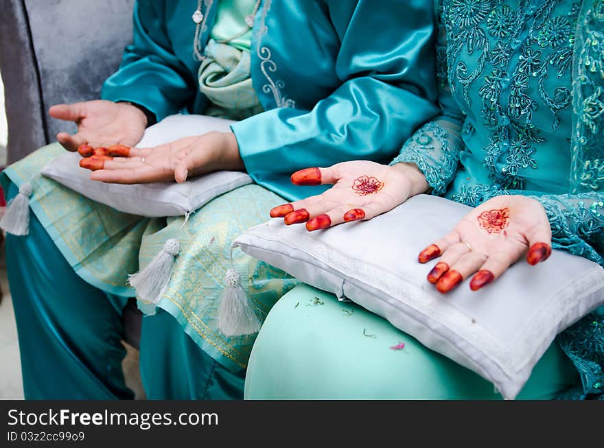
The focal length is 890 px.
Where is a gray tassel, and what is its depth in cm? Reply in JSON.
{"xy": [236, 309], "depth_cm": 115.8}
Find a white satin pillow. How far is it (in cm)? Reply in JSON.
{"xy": [154, 193], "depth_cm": 125.9}
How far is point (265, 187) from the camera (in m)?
1.335
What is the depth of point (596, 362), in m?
1.048
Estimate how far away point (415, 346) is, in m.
0.978
